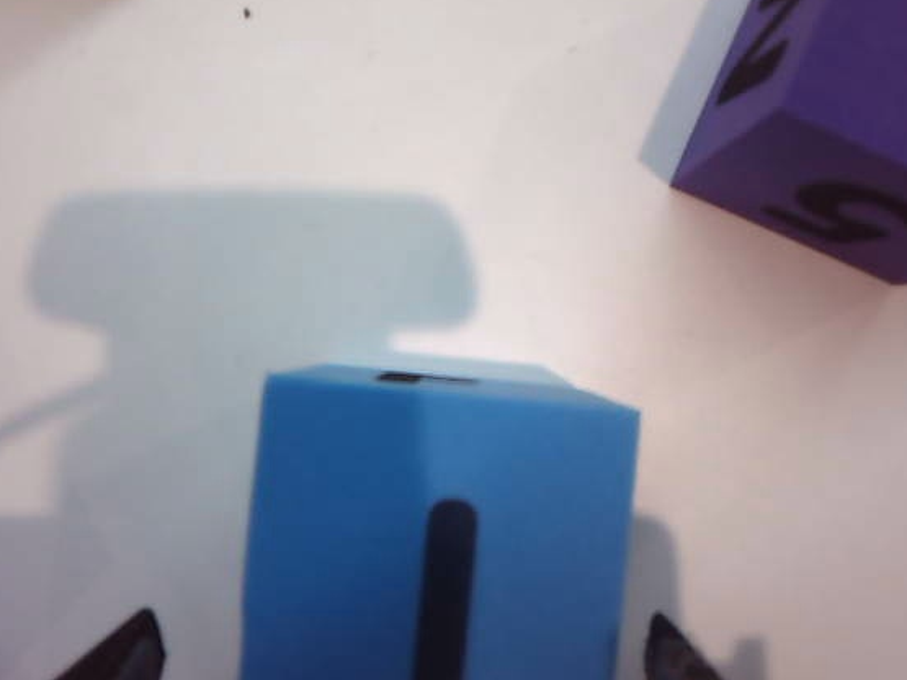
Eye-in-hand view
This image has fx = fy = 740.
1. Relative to the purple block at <839, 133>, is steering to the right a move toward or away from it?
toward
2. From the camera's view, does putting your hand on the right side of the purple block at <839, 133> and pushing move the purple block at <839, 133> toward the blue block at <438, 528>?
yes
